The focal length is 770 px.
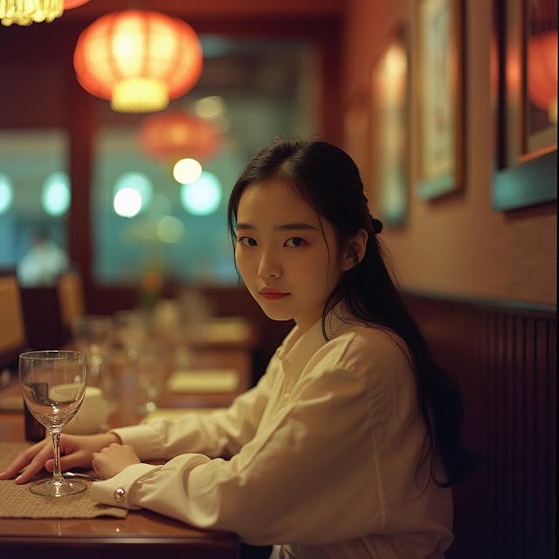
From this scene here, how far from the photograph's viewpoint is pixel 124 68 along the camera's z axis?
124 inches

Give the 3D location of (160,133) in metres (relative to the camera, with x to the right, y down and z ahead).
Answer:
(-0.81, -1.00, 5.26)

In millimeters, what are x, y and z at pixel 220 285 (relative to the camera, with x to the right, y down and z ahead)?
(-391, 38, 5121)

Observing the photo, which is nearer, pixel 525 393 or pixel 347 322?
pixel 347 322

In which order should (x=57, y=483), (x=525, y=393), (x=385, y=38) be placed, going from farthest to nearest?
(x=385, y=38), (x=525, y=393), (x=57, y=483)

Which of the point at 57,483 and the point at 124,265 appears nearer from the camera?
the point at 57,483

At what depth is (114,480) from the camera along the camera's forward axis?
1115 mm

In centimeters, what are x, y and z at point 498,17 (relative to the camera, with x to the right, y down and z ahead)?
(49, -59, 174)

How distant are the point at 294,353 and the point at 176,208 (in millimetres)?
4764

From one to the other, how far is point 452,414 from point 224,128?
5.07 m

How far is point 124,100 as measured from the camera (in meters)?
3.21

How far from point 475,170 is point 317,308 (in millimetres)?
973

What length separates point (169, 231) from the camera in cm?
583

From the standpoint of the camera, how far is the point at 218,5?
495cm

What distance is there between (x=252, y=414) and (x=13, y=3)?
1.04 m

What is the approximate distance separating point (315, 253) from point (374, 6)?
3056mm

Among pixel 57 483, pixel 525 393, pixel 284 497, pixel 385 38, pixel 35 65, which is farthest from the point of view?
pixel 35 65

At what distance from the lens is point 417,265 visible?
2.95 m

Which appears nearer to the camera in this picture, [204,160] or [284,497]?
[284,497]

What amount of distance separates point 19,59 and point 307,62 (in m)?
1.99

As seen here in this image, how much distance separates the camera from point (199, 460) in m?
1.11

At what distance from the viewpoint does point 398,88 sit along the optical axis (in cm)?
319

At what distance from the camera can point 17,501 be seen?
43.9 inches
